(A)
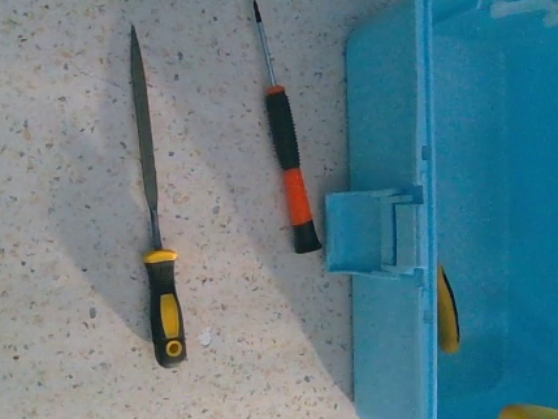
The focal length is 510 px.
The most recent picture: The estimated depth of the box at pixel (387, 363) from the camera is 0.281 metres.
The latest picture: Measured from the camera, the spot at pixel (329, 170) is 0.316 metres away.
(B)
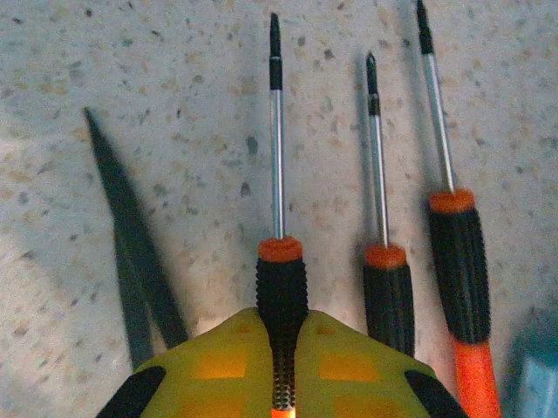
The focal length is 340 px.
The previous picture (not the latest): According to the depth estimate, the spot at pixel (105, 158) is 0.250 metres from the camera.
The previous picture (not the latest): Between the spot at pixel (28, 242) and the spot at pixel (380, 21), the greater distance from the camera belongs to the spot at pixel (380, 21).
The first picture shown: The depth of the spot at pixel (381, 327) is 0.284 metres.
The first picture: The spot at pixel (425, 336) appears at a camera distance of 0.256 metres.
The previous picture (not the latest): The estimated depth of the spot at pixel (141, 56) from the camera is 0.259 metres.
